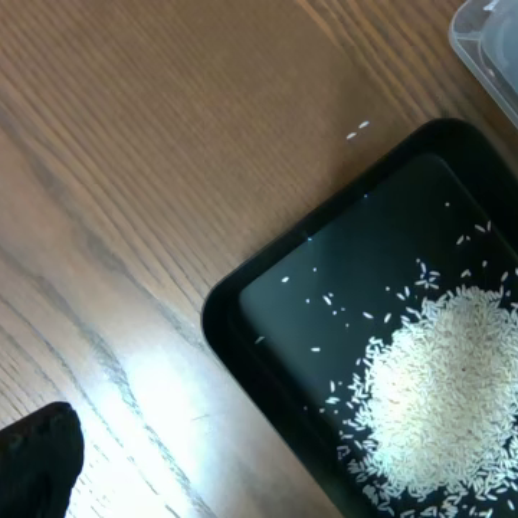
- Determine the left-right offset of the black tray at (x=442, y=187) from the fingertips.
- Right: 0.088 m.
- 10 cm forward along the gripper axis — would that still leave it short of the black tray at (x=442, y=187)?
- Yes.
